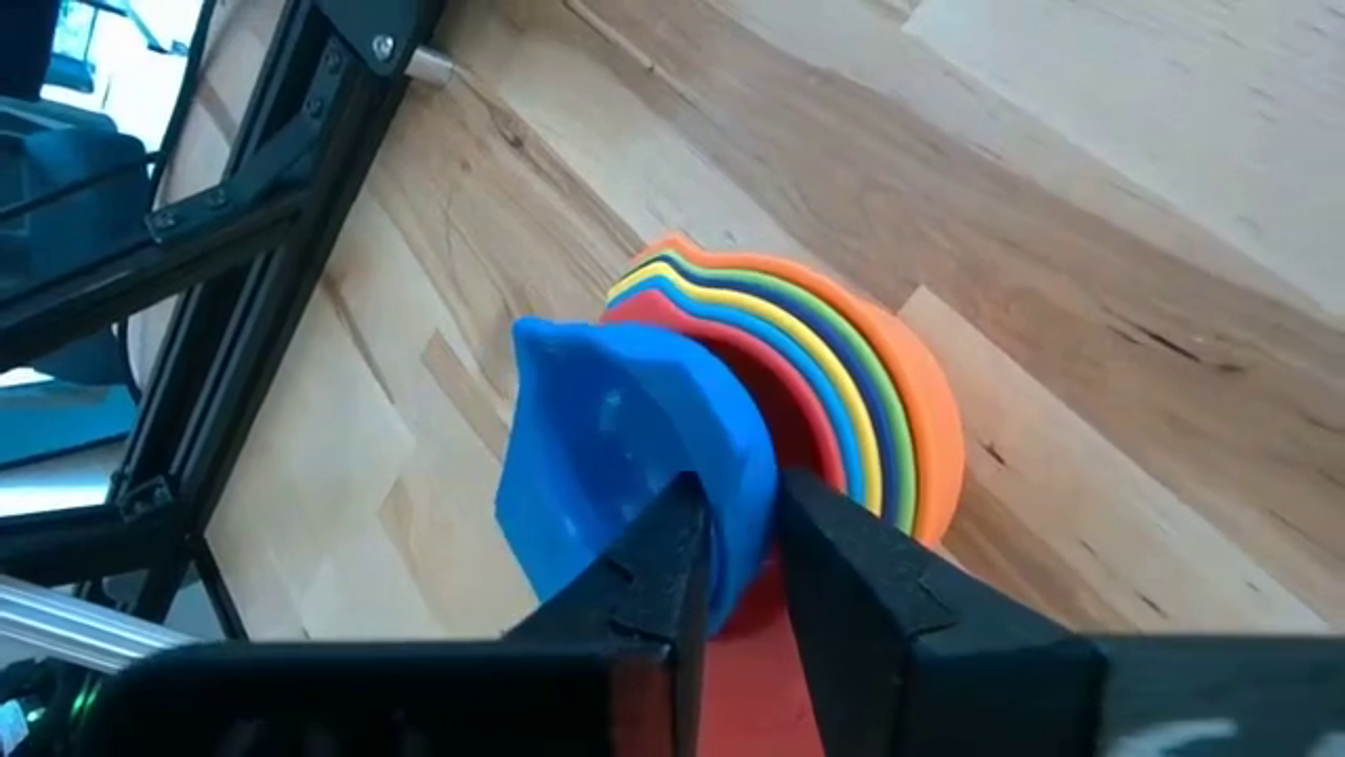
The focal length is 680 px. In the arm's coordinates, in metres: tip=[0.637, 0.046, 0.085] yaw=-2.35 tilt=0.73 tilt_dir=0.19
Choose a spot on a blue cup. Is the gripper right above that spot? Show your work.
Blue cup: pixel (621, 455)
Going straight down, the gripper lands at: (750, 495)
Gap right in the image ≈ -0.028 m
Gap up in the image ≈ 0.005 m
Image right, in the arm's axes = (cos(yaw), sin(yaw)) = (cos(-2.35), sin(-2.35)) = (-0.703, -0.711)
Image up, in the arm's axes = (-sin(yaw), cos(yaw)) = (0.711, -0.703)
Move = gap right * image right + gap up * image up = -0.028 * (-0.703, -0.711) + 0.005 * (0.711, -0.703) = (0.023, 0.016) m
Target = tip + move = (0.637, 0.046) + (0.023, 0.016) = (0.660, 0.062) m
Length of the move = sqrt(0.023^2 + 0.016^2) = 0.028 m
Lined up (within 0.02 m)? 0.028 >= 0.02, so no
